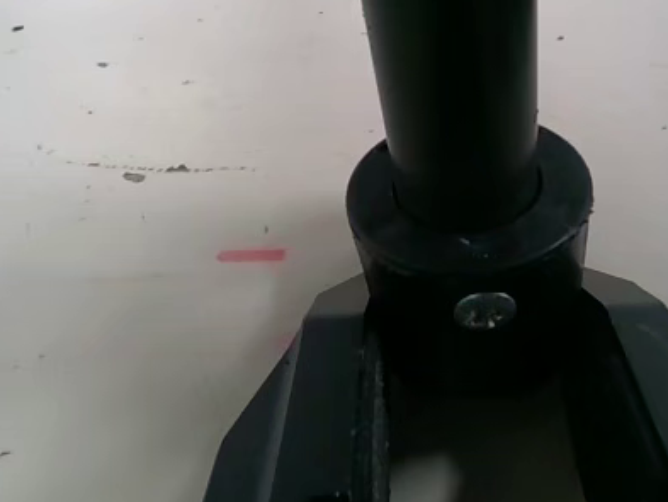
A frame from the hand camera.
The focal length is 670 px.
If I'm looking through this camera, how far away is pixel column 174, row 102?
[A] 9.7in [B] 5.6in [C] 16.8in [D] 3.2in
B
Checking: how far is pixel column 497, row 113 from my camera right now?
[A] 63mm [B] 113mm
A
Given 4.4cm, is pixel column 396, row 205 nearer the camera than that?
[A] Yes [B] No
B
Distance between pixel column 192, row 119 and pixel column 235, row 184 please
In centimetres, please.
2.2cm.
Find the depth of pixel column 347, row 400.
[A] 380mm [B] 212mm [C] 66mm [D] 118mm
C
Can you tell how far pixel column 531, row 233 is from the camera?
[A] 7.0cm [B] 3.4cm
A
